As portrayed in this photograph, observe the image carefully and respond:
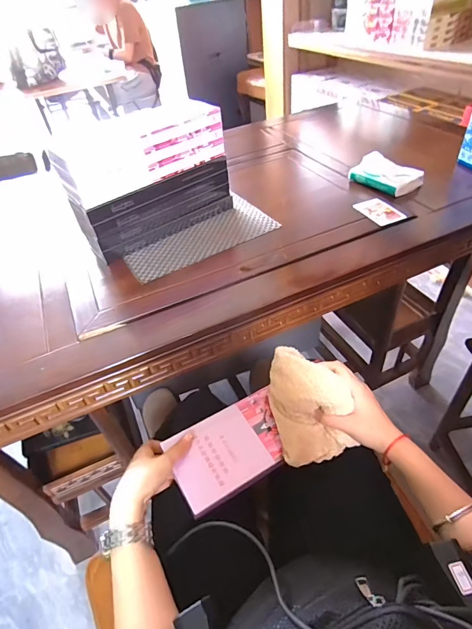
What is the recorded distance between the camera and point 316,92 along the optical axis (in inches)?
84.67

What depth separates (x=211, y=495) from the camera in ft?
1.478

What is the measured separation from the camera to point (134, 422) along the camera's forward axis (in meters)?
1.042

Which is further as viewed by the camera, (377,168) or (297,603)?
(377,168)

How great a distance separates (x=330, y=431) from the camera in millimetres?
486

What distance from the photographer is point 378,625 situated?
29.6 centimetres

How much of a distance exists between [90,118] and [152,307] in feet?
6.058

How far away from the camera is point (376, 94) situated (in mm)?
1934

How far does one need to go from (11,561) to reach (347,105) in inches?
94.72

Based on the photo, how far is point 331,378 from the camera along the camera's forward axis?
0.484 m

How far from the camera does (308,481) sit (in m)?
0.531

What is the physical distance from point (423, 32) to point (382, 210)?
1302 millimetres

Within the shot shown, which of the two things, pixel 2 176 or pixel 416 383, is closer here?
pixel 416 383

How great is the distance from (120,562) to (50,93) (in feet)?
6.671

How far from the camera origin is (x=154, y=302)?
0.587m

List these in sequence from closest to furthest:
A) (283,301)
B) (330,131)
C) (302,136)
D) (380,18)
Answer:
(283,301)
(380,18)
(330,131)
(302,136)

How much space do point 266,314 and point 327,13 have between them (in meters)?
2.286

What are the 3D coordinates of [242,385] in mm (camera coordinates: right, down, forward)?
(19, 221, 1146)

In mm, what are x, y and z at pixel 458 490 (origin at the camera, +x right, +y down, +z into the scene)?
(253, 201, 420)

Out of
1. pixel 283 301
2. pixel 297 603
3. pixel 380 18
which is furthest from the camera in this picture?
pixel 380 18

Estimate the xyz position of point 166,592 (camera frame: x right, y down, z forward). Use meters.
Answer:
(-0.068, 0.269, 0.356)

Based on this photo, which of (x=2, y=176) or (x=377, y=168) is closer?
(x=377, y=168)

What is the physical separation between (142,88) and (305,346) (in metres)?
2.228
